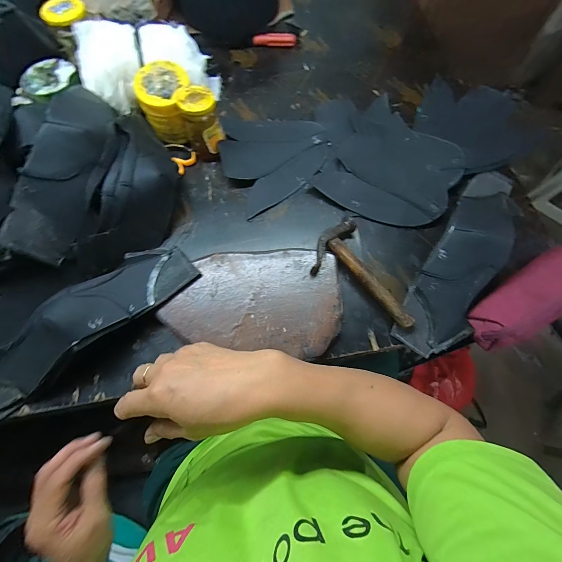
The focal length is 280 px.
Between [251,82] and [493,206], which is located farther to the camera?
[251,82]

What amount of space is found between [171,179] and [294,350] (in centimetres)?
32.9

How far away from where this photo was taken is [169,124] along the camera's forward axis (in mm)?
487

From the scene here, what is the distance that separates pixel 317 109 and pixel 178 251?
0.40 m

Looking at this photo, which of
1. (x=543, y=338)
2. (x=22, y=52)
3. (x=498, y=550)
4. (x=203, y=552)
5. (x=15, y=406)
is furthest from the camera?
(x=543, y=338)

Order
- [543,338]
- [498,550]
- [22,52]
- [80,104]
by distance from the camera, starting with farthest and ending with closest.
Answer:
[543,338] → [22,52] → [80,104] → [498,550]

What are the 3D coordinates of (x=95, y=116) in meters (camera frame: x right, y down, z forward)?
(-0.287, -0.255, 0.429)

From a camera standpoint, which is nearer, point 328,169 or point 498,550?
point 498,550

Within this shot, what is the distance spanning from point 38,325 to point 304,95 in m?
0.62

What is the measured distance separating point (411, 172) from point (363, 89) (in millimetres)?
244

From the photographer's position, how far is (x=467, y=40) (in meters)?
1.43

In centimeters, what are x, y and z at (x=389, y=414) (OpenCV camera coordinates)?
(9.7, 12.0, 24.9)

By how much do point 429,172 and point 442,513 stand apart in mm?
466

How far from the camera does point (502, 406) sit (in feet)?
3.49

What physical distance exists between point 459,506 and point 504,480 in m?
0.04

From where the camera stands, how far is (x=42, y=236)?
0.38 meters

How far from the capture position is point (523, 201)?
48.2cm

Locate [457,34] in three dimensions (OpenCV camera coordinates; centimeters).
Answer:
(89.3, -124.9, 140.6)

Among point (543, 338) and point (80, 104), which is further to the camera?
point (543, 338)

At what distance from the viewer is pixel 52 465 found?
0.29 meters

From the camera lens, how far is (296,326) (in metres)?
0.40

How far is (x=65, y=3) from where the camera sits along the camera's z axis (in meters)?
0.47

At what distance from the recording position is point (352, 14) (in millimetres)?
675
